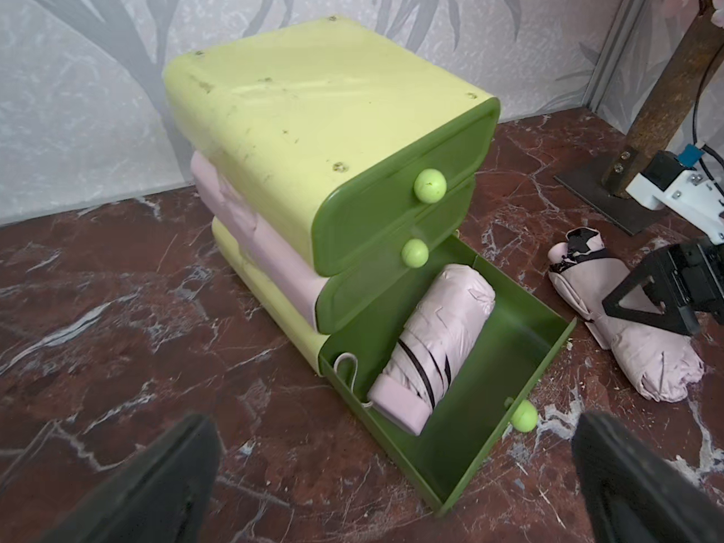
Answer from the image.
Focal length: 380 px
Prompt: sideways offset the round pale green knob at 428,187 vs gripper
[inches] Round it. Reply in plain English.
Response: The off-center distance of the round pale green knob at 428,187 from the gripper centerline is 1 inch right.

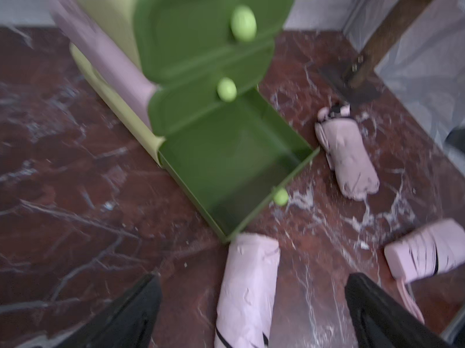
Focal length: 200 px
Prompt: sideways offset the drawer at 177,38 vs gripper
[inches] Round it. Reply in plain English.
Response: The off-center distance of the drawer at 177,38 from the gripper centerline is 2 inches left.

